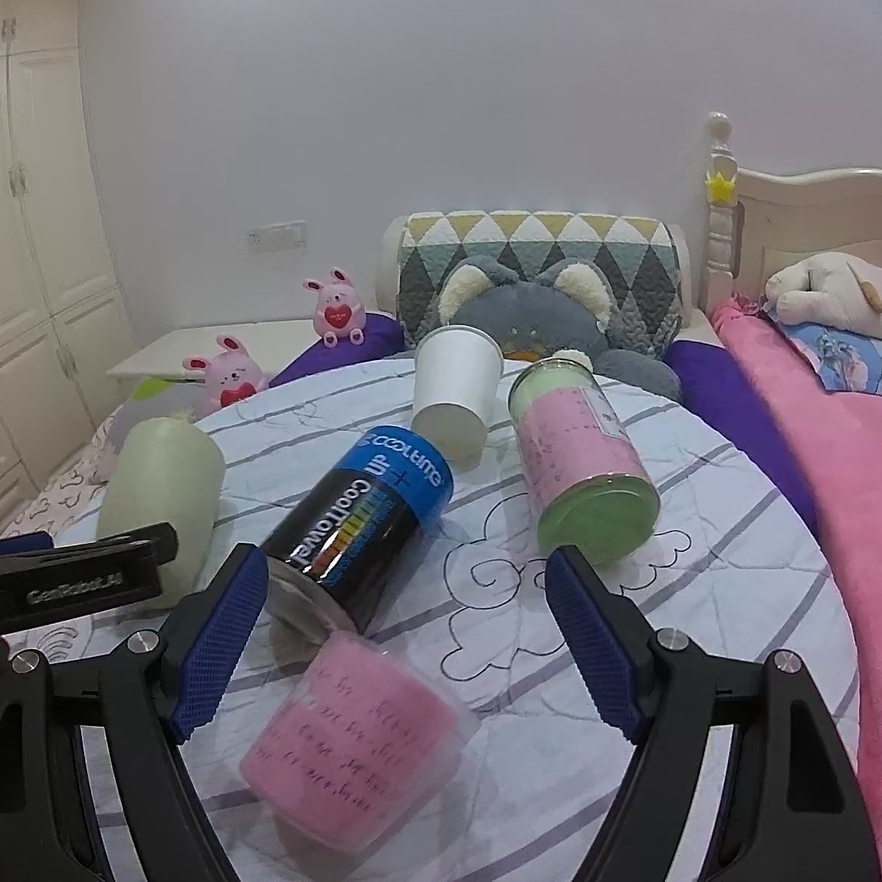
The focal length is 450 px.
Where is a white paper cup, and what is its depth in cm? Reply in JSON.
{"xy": [458, 359], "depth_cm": 32.3}
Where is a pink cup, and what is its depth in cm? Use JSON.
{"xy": [361, 739], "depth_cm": 11.6}
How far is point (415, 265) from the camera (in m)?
1.012
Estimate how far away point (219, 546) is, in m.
0.266
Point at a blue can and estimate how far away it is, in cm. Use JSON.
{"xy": [333, 552], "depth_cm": 18.4}
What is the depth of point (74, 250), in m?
1.382
